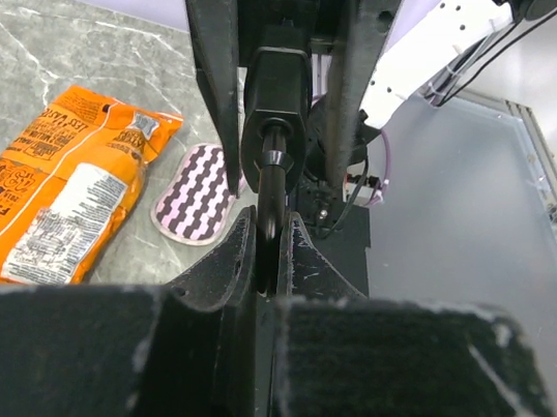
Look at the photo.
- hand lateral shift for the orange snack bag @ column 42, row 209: 26.4 cm to the left
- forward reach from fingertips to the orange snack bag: 15.9 cm
